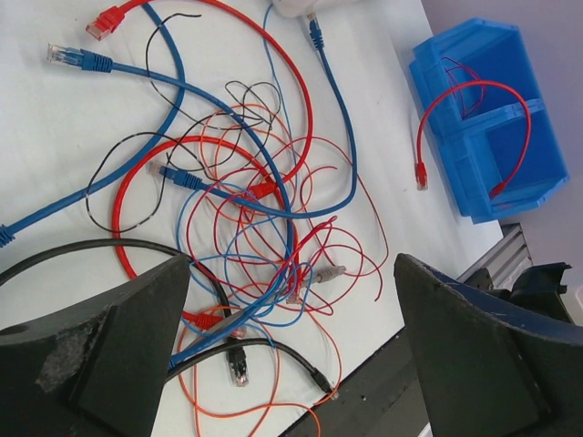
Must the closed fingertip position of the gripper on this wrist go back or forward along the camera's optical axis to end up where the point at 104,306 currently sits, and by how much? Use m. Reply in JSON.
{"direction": "back", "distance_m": 0.058}

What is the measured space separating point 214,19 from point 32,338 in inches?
15.33

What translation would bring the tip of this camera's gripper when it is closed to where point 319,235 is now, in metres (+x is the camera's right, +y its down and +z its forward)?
(0.030, -0.002, 0.257)

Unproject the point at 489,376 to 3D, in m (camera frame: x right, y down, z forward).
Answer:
(0.043, 0.034, 0.077)

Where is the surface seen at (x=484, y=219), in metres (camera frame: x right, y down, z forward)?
(0.305, -0.002, 0.570)

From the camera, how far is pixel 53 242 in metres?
0.250

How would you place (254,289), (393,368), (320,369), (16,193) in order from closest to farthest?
1. (16,193)
2. (254,289)
3. (320,369)
4. (393,368)

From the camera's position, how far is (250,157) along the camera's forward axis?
36.2cm

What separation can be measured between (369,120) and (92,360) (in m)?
0.485

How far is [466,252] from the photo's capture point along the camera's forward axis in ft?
1.970

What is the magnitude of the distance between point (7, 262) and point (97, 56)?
0.534 ft

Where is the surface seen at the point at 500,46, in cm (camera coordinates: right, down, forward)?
(39.1, -33.1, 66.9)

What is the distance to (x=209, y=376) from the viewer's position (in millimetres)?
300

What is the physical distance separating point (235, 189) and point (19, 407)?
29.7 cm

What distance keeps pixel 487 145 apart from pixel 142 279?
78.3cm

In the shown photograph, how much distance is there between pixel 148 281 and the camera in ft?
0.363

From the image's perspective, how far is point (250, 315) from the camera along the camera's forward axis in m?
0.294

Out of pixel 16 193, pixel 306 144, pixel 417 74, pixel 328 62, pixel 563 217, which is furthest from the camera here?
pixel 563 217

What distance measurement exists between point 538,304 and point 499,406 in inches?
17.76

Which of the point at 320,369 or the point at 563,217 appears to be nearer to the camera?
the point at 320,369

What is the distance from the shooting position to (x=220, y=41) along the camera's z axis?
0.375 m

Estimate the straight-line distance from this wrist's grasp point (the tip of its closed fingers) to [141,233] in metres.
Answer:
0.186

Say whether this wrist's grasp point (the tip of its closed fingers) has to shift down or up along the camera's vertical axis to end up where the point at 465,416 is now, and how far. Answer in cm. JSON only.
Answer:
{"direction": "down", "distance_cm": 3.2}

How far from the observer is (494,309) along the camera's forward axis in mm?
87

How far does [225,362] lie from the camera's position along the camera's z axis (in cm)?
31.1

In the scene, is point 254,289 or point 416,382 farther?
point 416,382

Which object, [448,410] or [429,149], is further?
[429,149]
